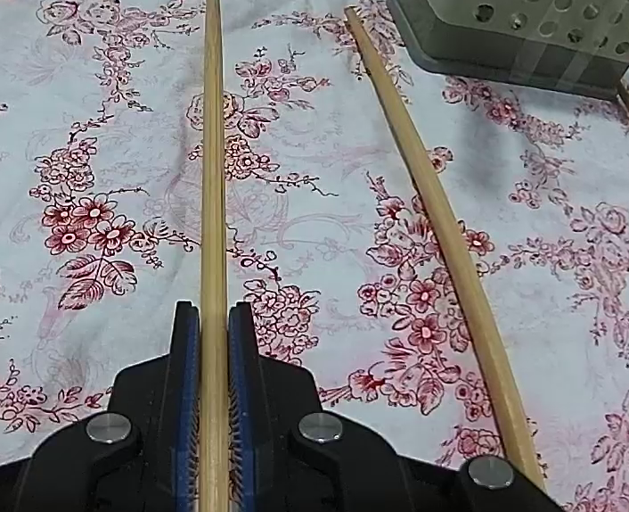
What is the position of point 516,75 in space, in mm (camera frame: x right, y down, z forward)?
(94, -77, 227)

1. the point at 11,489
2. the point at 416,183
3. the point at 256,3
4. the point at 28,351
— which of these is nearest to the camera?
the point at 11,489

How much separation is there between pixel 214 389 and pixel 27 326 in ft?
0.15

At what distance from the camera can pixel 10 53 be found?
0.526ft

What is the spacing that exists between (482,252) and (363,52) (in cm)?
9.2

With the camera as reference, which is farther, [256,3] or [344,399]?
[256,3]

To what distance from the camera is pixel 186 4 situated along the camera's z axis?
0.650 feet

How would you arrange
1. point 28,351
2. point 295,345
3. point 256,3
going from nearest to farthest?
1. point 28,351
2. point 295,345
3. point 256,3

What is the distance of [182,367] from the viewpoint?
0.10m

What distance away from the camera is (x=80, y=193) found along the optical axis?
0.14 m

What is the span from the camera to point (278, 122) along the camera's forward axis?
0.17 m

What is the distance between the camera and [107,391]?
116 millimetres

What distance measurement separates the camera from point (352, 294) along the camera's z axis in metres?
0.15

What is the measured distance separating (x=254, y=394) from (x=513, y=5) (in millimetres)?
183

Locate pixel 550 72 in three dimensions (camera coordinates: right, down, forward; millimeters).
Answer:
(112, -79, 228)

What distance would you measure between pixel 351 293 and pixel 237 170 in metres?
0.05

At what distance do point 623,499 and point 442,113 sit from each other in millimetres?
150

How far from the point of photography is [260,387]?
92mm

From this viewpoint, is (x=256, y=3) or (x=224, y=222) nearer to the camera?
(x=224, y=222)

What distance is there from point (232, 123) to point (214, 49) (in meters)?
0.03

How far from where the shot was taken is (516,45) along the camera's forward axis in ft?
0.70

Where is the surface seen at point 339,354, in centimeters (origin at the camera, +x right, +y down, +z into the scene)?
(0.7, 2.5, 13.7)
